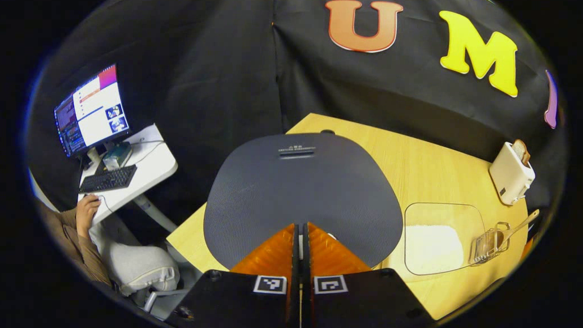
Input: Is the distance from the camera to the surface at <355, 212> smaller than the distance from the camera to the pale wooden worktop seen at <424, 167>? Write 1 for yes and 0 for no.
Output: 1
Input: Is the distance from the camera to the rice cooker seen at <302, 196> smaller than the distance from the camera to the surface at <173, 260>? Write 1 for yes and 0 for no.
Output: 1
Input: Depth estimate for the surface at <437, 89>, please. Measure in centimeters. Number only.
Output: 40.7
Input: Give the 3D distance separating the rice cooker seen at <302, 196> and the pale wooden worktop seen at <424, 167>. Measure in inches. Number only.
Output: 19.3
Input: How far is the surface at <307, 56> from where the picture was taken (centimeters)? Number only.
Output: 63.5
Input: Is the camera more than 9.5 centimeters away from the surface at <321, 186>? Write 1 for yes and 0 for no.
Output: 1
